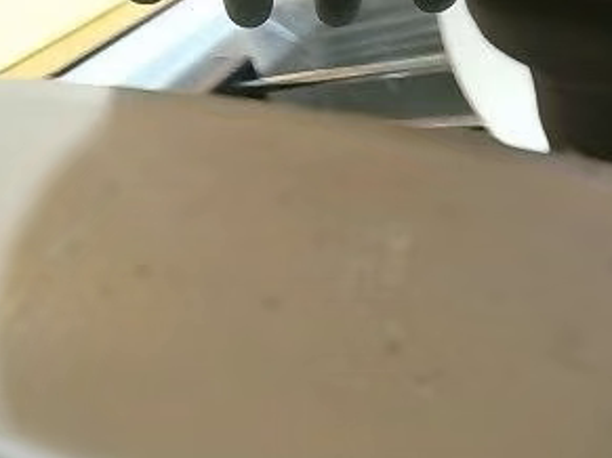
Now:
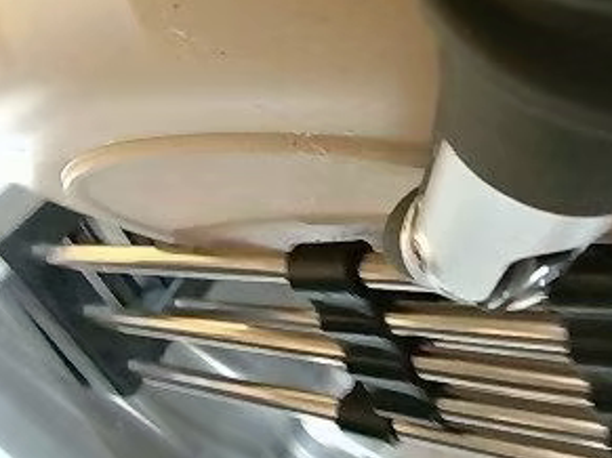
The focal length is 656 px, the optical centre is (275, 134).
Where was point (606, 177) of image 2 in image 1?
on the gripper
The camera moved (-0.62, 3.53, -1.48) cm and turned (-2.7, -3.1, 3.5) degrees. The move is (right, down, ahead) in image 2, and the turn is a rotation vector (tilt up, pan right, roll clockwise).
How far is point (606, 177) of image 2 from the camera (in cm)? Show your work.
In image 1: it moves with the camera, so can't triangulate
Estimated depth ≈ 7.9 cm
